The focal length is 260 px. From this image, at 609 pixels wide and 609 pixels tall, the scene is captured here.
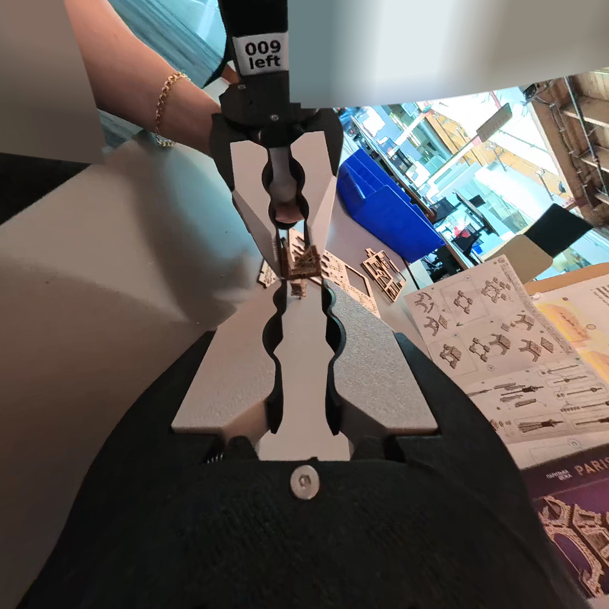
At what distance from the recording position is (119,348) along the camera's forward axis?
135mm

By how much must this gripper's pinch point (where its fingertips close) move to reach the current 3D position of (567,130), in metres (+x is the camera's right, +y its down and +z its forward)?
(4.839, -3.191, 4.547)

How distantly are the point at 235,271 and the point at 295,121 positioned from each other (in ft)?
0.41

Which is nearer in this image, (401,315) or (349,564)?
(349,564)

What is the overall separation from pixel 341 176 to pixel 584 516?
725mm

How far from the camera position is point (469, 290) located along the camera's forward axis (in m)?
0.42

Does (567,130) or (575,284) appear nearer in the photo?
(575,284)

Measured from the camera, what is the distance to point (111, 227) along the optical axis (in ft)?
0.57

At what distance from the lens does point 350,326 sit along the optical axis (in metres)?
0.10

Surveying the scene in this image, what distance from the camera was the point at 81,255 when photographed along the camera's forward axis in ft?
0.49

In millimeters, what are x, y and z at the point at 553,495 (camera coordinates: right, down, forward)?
(251, 192, 257)

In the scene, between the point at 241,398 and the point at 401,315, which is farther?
the point at 401,315

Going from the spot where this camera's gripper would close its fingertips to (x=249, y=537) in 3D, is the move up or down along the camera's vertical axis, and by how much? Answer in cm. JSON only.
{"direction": "down", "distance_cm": 5.3}

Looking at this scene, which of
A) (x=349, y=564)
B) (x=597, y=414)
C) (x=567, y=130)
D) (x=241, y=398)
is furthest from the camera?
(x=567, y=130)

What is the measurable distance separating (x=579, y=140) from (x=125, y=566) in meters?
7.71

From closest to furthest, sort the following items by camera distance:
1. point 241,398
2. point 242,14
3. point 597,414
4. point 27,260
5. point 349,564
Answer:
point 349,564
point 241,398
point 27,260
point 242,14
point 597,414

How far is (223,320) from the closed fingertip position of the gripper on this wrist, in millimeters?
75

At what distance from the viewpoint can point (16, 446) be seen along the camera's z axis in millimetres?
95

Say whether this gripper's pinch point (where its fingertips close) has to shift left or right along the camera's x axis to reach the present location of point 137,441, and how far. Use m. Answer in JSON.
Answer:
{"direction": "left", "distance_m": 0.039}

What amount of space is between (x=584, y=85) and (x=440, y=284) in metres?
6.59

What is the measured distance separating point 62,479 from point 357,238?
53.0cm

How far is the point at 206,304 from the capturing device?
0.19 metres

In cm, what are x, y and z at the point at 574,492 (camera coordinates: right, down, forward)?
(26.8, 18.7, 25.4)

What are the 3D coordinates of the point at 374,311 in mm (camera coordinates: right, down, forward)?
(102, 10, 374)

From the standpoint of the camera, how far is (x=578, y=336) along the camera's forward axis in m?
0.36

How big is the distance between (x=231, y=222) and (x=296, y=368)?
0.17m

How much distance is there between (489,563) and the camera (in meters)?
0.04
